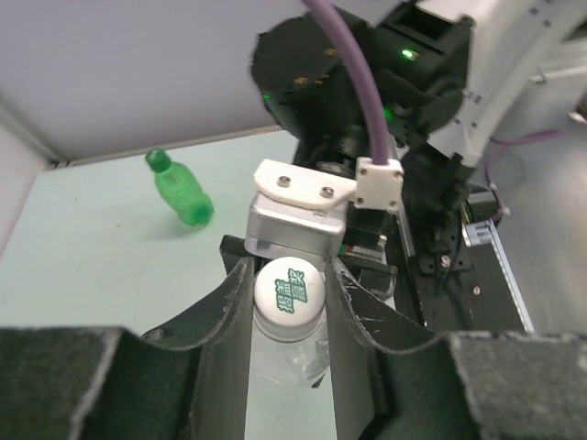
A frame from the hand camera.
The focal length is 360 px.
> Give your best guess for how wide the green bottle is. A rough figure will do.
59 millimeters
> Depth estimate for the green bottle, please. A rough figure will do.
547 millimeters
> If you measured from the camera, would the white cap seen at <290, 289> or the green cap seen at <158, 159> be closer?
The white cap
